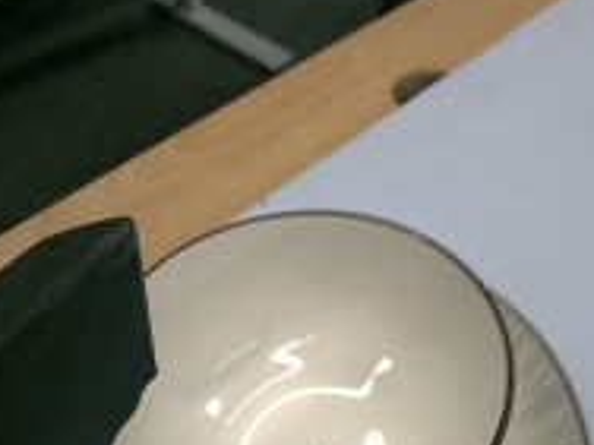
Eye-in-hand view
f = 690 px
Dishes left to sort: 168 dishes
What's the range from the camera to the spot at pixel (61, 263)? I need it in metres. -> 0.083 meters
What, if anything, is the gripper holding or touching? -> The dark finger at the left overlaps the rim of the cream bowl, but it isn't clear whether it is touching or gripping it.
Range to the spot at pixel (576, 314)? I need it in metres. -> 0.272 meters
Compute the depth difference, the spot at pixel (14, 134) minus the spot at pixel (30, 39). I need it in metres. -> -0.292 meters
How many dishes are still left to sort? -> 168 dishes
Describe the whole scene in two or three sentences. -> A shiny cream bowl with a thin dark rim sits in the foreground, with part of another round, streaky grey-beige piece showing at its right. Behind it are a pale bluish-white sheet or surface and a wood-look table edge with a round dark hole. Beyond the table is a dark floor with a grey metal leg or foot, and a dark angular shape juts in from the left.
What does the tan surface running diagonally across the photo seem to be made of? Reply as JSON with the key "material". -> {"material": "wood or wood-effect laminate"}
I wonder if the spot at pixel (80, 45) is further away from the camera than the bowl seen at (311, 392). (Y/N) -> Y
